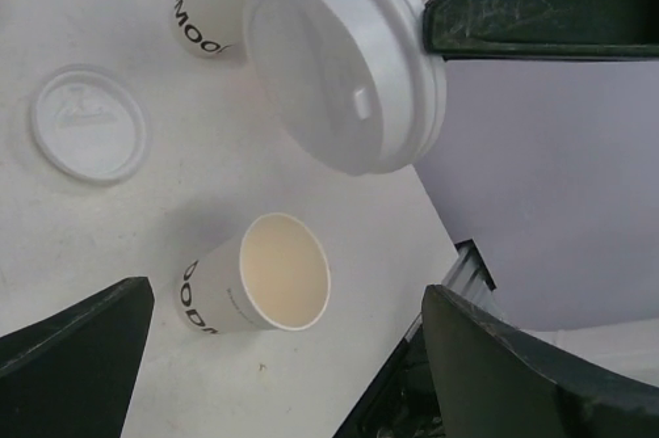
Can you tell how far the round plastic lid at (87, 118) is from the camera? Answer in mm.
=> 406 millimeters
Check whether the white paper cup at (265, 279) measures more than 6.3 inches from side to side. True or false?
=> False
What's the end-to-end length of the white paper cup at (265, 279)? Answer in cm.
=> 11.8 centimeters
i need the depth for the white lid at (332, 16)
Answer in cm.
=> 14.4 centimeters
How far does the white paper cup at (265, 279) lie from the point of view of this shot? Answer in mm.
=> 409 millimeters
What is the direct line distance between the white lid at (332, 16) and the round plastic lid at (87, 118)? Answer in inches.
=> 12.5 inches
